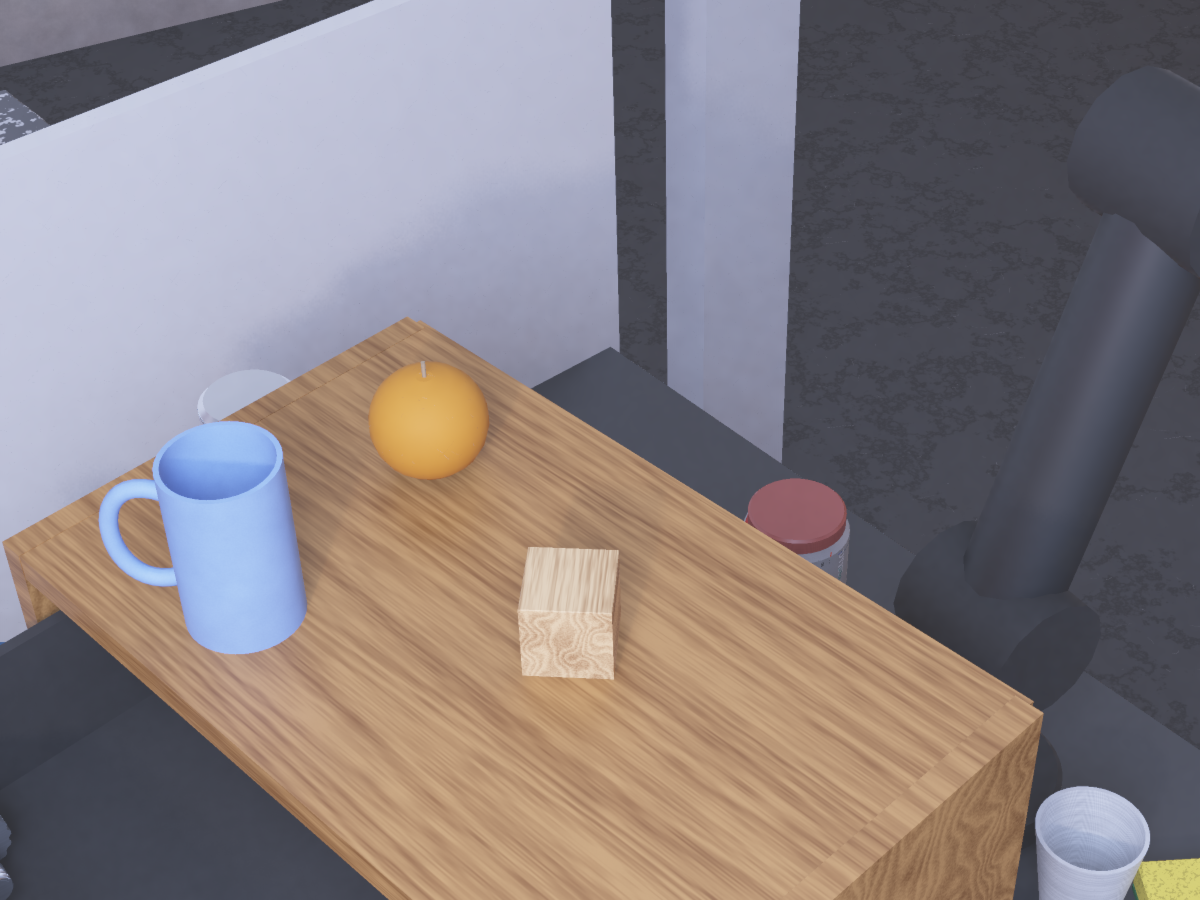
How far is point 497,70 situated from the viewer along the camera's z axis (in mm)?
1724

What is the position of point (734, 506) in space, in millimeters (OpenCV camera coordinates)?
(121, 51, 1813)

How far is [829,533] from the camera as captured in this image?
5.142 ft

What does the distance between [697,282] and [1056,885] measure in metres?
1.25

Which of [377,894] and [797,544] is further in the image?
[797,544]

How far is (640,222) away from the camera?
380.6cm

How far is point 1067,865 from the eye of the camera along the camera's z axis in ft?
4.56

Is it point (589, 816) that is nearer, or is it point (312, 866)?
point (589, 816)

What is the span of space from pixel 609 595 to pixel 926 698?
17.2 cm

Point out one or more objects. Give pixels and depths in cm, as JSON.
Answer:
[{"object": "mug", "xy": [221, 539], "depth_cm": 102.0}]

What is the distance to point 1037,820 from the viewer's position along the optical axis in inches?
55.94

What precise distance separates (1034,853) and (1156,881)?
3.78 inches

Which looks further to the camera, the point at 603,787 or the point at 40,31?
the point at 40,31

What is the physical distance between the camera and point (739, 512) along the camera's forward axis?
1807 mm

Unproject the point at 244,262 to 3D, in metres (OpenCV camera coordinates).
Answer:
(-0.290, -0.153, 1.643)

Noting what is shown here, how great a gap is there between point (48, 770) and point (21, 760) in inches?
0.71

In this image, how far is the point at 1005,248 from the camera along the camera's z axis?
3.71 metres

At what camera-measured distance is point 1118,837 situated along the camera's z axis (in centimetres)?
144.7
